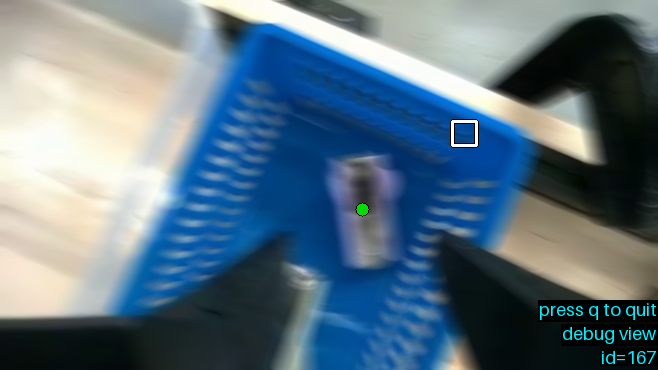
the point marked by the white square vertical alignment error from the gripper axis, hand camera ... 1 inch up
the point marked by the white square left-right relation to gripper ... right
